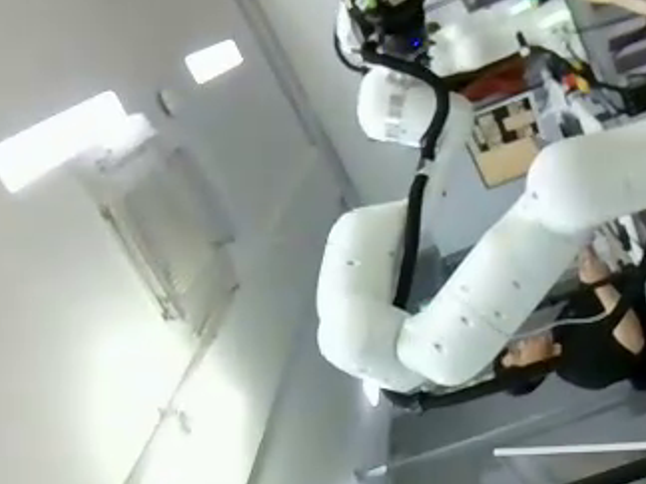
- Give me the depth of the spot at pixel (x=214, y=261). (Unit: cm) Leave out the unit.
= 373.8
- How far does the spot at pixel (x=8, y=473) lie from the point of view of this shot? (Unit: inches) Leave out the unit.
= 79.5
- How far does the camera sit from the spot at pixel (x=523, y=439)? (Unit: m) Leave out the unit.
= 4.107
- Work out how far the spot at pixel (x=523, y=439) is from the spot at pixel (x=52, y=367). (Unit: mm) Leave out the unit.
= 2839
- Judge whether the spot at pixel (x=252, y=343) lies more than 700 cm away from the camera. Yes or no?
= No
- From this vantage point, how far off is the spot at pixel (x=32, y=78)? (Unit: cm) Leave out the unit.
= 296.7
